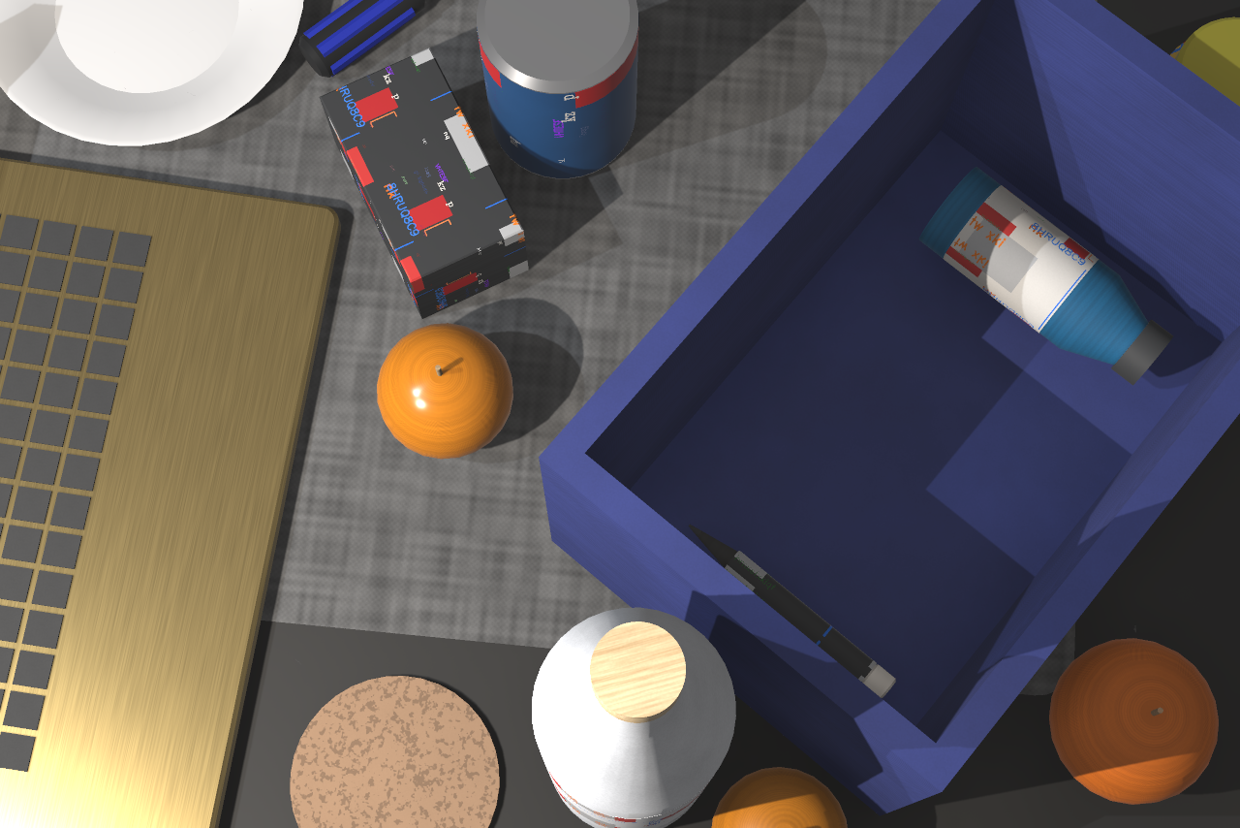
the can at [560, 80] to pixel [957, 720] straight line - 33.5 cm.
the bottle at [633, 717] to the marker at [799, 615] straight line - 30.5 cm.
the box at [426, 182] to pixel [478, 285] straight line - 6.2 cm.
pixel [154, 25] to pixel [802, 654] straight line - 49.2 cm.
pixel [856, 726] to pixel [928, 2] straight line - 42.5 cm.
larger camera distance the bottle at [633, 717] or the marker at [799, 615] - The marker.
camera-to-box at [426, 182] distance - 89.3 cm.
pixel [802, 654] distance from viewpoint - 72.3 cm.
